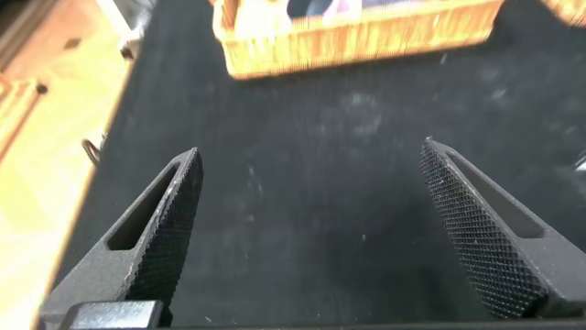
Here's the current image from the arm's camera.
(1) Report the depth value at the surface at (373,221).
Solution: 29.3 cm
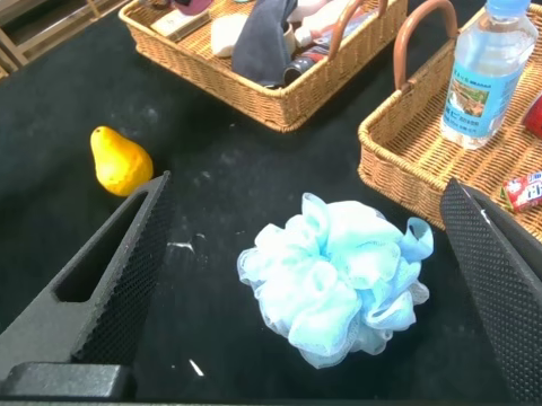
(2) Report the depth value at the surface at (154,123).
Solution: 56.1 cm
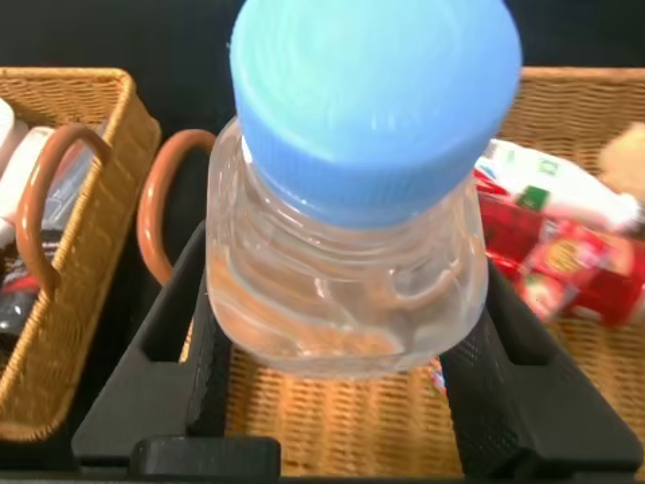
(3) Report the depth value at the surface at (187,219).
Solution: 37.6 cm
